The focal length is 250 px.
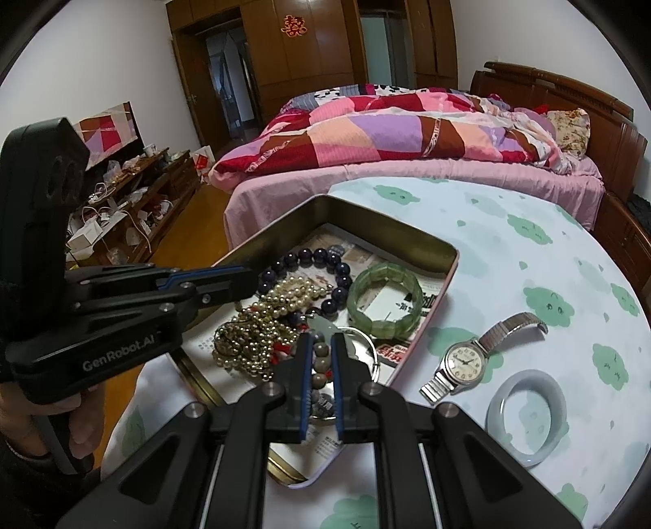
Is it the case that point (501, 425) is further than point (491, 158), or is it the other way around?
point (491, 158)

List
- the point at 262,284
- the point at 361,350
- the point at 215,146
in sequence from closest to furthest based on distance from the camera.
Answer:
1. the point at 361,350
2. the point at 262,284
3. the point at 215,146

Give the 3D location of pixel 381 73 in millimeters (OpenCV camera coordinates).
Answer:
(926, -2987, 2627)

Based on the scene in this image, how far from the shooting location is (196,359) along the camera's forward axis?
0.164 meters

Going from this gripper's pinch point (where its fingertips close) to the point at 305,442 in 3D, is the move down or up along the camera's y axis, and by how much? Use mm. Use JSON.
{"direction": "down", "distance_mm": 62}

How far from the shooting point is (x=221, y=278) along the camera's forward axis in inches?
5.17

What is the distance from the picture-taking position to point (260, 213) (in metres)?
0.791

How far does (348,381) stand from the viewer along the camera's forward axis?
0.273ft

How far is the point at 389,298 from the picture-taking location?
7.76 inches

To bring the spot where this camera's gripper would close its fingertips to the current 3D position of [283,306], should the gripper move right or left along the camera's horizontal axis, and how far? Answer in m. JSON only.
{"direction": "left", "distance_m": 0.026}

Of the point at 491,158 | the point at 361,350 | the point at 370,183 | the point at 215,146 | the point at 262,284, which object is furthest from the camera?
the point at 215,146

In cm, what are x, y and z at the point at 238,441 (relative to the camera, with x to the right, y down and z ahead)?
(-2.1, 4.3, 5.3)

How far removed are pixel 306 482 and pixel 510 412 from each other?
0.464 ft

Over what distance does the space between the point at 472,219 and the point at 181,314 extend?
299 mm

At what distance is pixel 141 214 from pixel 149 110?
1272 mm

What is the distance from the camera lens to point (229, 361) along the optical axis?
0.160 meters

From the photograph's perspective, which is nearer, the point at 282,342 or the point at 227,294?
the point at 227,294

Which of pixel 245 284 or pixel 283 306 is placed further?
pixel 283 306

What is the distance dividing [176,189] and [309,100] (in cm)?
121.6

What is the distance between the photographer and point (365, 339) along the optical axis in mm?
173

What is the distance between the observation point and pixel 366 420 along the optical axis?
6.6 centimetres

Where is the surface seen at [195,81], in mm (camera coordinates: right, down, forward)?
(-1561, -2498, 2140)

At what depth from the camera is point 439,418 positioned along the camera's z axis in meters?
0.060

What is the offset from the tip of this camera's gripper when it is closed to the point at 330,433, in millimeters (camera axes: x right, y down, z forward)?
(7, 57, 1)

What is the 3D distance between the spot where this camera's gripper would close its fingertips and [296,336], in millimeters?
39

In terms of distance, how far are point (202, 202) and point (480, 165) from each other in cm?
189.9

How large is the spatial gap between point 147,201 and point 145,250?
34.8cm
